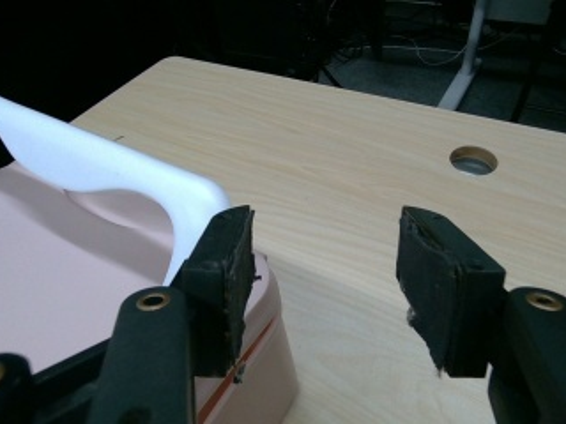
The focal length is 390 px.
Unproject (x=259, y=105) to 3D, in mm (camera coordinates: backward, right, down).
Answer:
(-551, -34, -153)

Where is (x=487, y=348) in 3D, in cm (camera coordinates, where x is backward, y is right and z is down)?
(-7.1, 3.9, 2.6)

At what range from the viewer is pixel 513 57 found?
168.2cm

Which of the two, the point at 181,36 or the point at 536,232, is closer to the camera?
the point at 536,232

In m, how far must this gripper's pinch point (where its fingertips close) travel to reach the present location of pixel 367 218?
0.284

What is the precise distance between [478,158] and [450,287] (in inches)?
16.71

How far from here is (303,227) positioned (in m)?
0.390

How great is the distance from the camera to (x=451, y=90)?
1526 mm

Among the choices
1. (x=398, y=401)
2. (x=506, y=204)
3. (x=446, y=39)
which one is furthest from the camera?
(x=446, y=39)

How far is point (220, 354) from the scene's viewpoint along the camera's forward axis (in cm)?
7.6

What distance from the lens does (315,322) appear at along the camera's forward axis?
321 millimetres

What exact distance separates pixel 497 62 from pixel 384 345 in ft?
5.908

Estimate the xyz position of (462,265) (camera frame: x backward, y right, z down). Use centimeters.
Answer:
(-6.8, 3.2, 1.0)

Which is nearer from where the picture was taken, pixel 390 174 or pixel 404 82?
pixel 390 174

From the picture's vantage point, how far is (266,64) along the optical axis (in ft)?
5.668

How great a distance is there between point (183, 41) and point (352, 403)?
1738 millimetres

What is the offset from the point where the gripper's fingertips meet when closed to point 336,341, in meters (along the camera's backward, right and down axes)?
(-0.195, 0.032, 0.098)

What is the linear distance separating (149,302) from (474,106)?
1684 mm

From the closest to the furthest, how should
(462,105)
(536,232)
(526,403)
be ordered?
1. (526,403)
2. (536,232)
3. (462,105)

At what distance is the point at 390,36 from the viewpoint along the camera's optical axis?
195.0 centimetres

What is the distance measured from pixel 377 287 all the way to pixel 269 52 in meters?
1.556

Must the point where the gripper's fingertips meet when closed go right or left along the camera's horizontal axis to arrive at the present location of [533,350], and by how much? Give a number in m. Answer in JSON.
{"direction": "right", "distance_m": 0.024}

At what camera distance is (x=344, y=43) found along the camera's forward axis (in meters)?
1.918

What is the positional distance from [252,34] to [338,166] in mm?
1398

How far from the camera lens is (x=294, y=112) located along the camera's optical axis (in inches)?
20.71

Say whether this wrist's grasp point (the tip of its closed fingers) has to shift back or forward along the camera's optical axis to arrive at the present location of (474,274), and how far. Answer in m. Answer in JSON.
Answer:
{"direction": "back", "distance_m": 0.046}

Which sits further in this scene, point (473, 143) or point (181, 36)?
point (181, 36)
